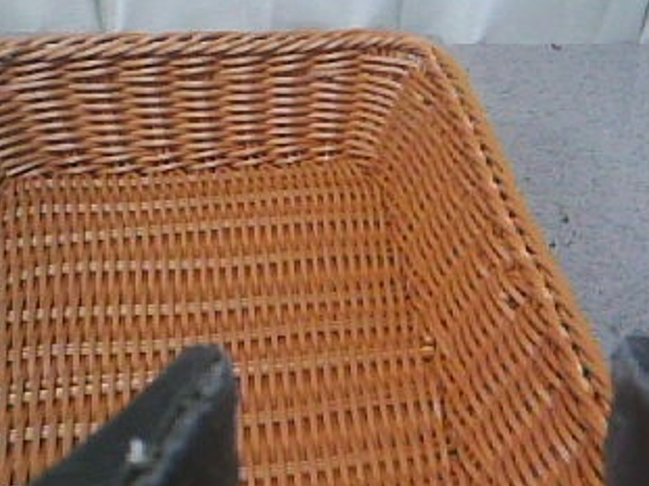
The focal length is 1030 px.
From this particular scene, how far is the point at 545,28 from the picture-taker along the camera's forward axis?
2.065 ft

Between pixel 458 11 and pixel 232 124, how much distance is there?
210mm

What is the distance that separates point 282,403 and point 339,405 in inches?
0.79

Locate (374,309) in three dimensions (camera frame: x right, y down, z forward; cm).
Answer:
(2.0, 2.7, 41.8)

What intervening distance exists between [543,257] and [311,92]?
0.165 metres

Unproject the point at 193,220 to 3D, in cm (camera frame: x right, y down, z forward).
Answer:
(-5.7, -1.0, 45.6)

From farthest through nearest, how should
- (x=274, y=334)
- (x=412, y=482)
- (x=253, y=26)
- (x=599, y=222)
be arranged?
1. (x=253, y=26)
2. (x=599, y=222)
3. (x=274, y=334)
4. (x=412, y=482)

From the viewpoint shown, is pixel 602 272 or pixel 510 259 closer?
pixel 510 259

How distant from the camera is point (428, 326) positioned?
403 mm

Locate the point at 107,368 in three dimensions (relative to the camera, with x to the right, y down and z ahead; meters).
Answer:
(-0.078, 0.045, 0.388)

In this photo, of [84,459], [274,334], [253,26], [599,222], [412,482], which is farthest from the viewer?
[253,26]

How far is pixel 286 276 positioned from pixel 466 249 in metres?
0.080

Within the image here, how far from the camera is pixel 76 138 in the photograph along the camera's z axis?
0.475 meters

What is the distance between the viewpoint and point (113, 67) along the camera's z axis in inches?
18.23

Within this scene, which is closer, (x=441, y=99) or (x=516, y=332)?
(x=516, y=332)

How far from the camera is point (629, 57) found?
63.4 centimetres

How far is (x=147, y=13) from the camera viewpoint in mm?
598

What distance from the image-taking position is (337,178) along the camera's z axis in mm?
485

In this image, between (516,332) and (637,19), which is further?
(637,19)

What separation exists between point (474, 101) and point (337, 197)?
0.257 feet

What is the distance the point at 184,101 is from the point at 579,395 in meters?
0.241

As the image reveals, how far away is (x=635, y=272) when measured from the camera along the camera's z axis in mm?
467

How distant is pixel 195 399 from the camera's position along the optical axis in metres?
0.098
